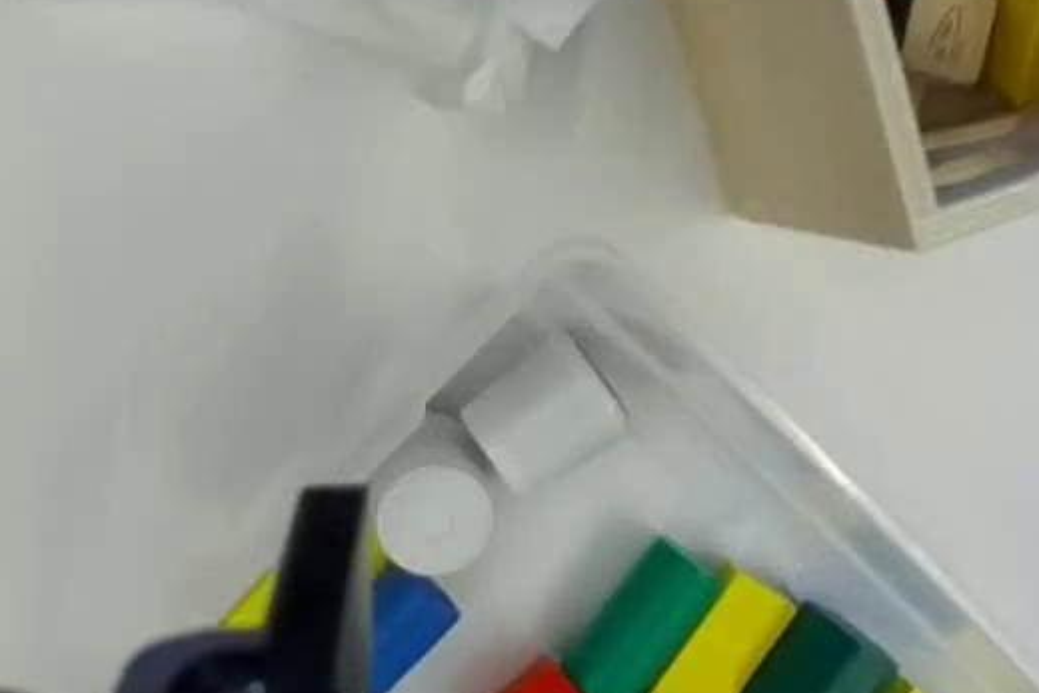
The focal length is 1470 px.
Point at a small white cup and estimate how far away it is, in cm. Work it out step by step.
Position in the image: (548, 414)
Opposite edges: (487, 458), (597, 375)
Size in pixels = √((597 - 487)² + (458 - 375)²) = 138 px
Physical size ≈ 4.6 cm
Depth = focal length × physical size / size in pixels = 1470 × 4.6 / 138 = 49.0 cm
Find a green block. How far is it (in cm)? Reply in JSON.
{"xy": [656, 608], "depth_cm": 52.1}
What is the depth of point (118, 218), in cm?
49.4
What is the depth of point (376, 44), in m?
0.482
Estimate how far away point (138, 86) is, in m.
0.488
